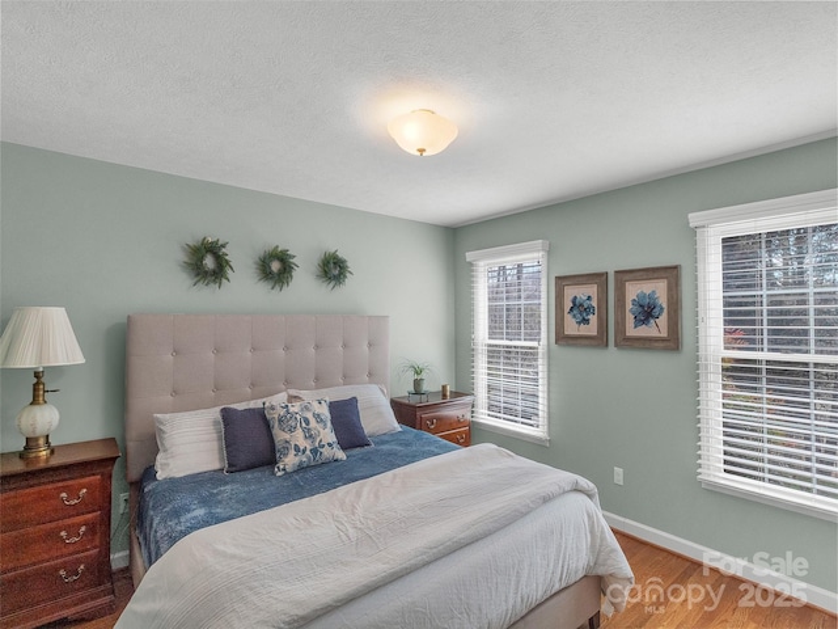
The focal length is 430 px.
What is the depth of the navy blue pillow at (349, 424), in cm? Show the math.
Opposite edges: (340, 399), (356, 448)
True size ~ 33.6 cm
Size in pixels = sqrt((356 - 340)**2 + (448 - 399)**2) = 52 px
Depth = focal length * true size / size in pixels = 430 * 33.6 / 52 = 277.8 cm
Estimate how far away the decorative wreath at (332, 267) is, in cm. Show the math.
Opposite edges: (319, 258), (346, 281)
True size ~ 30.1 cm
Size in pixels = sqrt((346 - 319)**2 + (281 - 258)**2) = 35 px
Depth = focal length * true size / size in pixels = 430 * 30.1 / 35 = 369.8 cm
